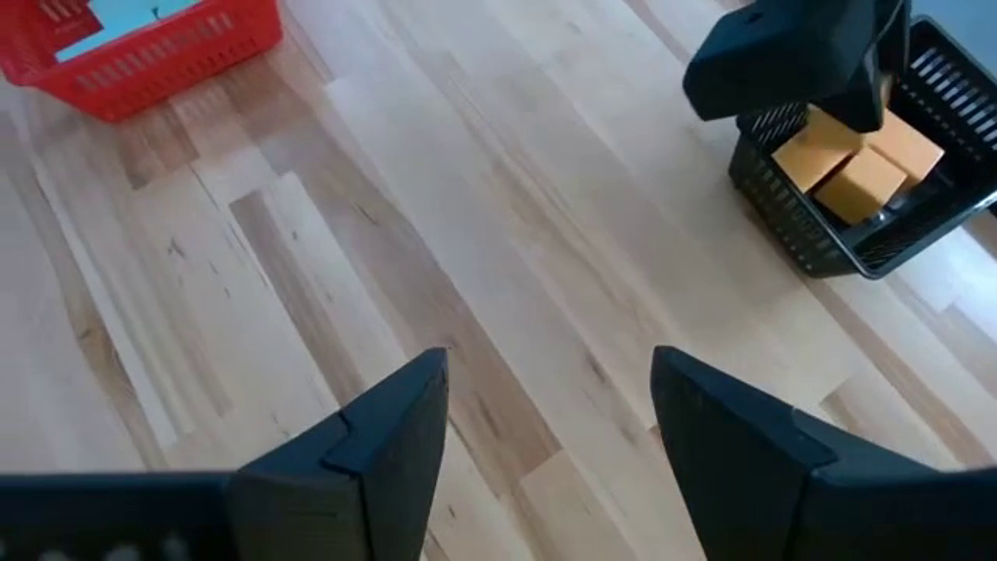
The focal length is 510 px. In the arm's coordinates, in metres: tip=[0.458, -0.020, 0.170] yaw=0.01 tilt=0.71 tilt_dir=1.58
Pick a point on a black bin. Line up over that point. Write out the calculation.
Black bin: pixel (943, 98)
Spot straight below the gripper: (529, 430)
Offset right in the image ≈ 0.268 m
Offset up in the image ≈ 0.202 m
Image right, in the arm's axes = (cos(yaw), sin(yaw)) = (cos(0.01), sin(0.01)) = (1.000, 0.010)
Image up, in the arm's axes = (-sin(yaw), cos(yaw)) = (-0.010, 1.000)
Move = offset right * image right + offset up * image up = 0.268 * (1.000, 0.010) + 0.202 * (-0.010, 1.000) = (0.266, 0.205) m
New position = tip + move = (0.458, -0.020) + (0.266, 0.205) = (0.724, 0.185) m
Distance to move = sqrt(0.266^2 + 0.205^2) = 0.336 m
Already lined up (within 0.02 m)? 0.336 >= 0.02, so no
